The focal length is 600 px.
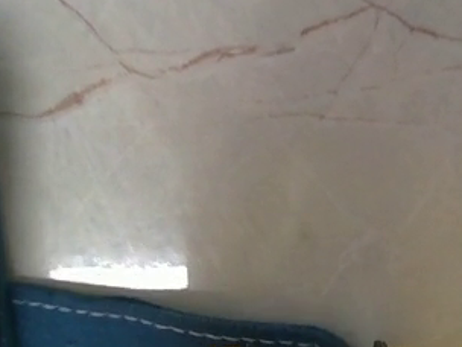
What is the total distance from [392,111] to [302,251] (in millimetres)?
25

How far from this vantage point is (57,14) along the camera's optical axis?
8.8cm

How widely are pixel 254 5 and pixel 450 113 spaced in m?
0.03

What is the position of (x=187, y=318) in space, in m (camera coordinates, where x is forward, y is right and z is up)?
(0.097, -0.007, -0.023)

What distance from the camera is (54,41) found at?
0.09 m

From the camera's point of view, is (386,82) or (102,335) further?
(102,335)

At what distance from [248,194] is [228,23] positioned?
0.98 inches

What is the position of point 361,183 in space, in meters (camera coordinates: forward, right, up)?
(0.085, 0.019, -0.001)

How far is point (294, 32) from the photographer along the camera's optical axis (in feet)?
0.26

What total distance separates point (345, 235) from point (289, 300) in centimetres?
1.4

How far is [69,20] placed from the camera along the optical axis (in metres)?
0.09

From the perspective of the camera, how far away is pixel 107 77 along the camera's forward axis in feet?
0.29

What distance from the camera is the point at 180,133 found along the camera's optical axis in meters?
0.09

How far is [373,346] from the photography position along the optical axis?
0.09 metres

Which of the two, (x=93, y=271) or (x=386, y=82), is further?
(x=93, y=271)

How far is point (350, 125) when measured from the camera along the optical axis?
8.3 centimetres

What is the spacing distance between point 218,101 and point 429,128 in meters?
0.03

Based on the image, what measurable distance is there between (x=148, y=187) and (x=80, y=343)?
28mm

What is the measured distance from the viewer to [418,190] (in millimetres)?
83

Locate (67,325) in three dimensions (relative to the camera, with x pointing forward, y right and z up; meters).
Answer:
(0.100, -0.026, -0.024)
